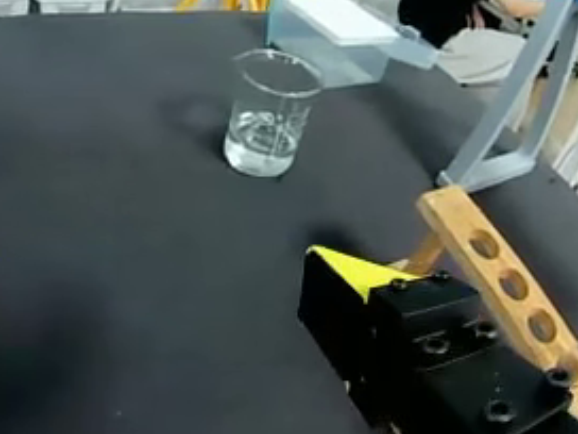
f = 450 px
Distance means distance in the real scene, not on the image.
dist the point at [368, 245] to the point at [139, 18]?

About 40.4 centimetres, straight-line.

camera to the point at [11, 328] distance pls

About 20.9 centimetres.

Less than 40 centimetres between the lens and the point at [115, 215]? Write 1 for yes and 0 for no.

1

